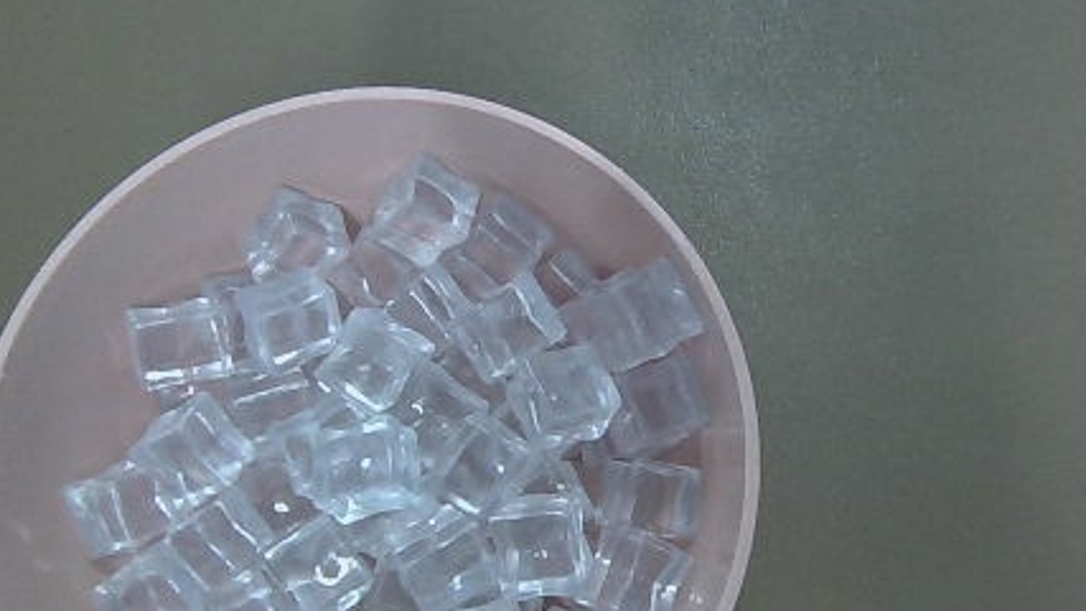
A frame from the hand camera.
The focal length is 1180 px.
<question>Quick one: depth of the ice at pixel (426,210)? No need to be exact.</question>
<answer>14 in</answer>
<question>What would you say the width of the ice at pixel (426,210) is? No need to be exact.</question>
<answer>1 in</answer>
